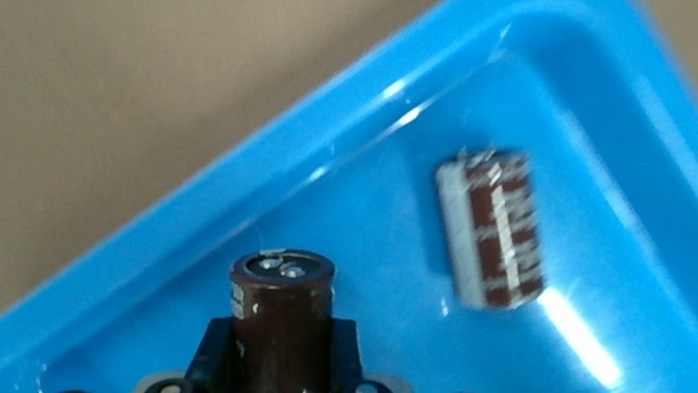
**After flipping this image so top swaps with bottom, is the dark brown capacitor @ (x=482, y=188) on the left or right?**
Right.

**Which way should the gripper drift, left or right, to bump into the dark brown capacitor?**
Right.

